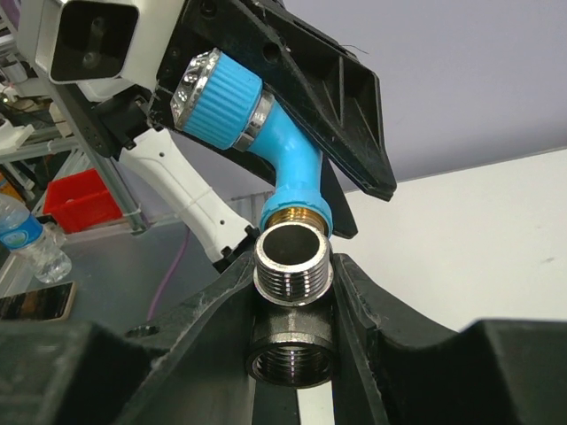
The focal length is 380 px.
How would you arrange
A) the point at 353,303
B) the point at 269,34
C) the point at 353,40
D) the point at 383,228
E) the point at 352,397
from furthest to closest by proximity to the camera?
1. the point at 383,228
2. the point at 353,40
3. the point at 269,34
4. the point at 353,303
5. the point at 352,397

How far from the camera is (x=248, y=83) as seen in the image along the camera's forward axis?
0.160 metres

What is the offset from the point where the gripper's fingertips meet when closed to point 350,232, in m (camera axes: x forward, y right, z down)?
(0.031, 0.027, -0.008)

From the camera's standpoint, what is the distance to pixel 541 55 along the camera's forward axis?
0.699m

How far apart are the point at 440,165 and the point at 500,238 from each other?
25.9 centimetres

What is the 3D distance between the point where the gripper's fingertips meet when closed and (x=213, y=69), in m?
0.082

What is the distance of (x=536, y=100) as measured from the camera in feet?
2.500

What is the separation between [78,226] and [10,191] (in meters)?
1.644

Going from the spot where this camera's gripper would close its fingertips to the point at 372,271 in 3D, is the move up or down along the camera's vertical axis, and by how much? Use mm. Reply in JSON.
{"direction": "down", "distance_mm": 82}

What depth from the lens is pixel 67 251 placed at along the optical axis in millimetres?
832

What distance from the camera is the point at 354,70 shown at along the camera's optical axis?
0.647ft

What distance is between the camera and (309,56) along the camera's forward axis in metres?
0.189

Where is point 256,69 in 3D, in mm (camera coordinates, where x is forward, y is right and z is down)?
(168, -12, -63)

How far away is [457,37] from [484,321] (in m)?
0.769

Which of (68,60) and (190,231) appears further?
(190,231)

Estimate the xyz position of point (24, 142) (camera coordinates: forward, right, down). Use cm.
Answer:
(118.6, -78.6, -21.4)

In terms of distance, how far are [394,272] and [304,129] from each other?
0.511 meters

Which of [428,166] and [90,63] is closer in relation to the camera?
[90,63]

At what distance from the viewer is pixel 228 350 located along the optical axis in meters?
0.069

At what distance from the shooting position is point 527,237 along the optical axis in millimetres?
624

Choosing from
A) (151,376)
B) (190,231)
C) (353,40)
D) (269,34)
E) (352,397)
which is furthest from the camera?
(190,231)

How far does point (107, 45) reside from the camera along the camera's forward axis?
7.07 inches

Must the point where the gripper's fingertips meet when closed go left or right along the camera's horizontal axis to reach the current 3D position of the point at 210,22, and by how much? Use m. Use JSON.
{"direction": "left", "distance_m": 0.036}

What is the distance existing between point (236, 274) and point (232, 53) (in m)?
0.106

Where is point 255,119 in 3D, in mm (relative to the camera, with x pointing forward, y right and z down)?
(162, -12, -39)

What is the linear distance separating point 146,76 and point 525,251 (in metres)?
0.637

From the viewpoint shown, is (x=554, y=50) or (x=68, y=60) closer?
(x=68, y=60)
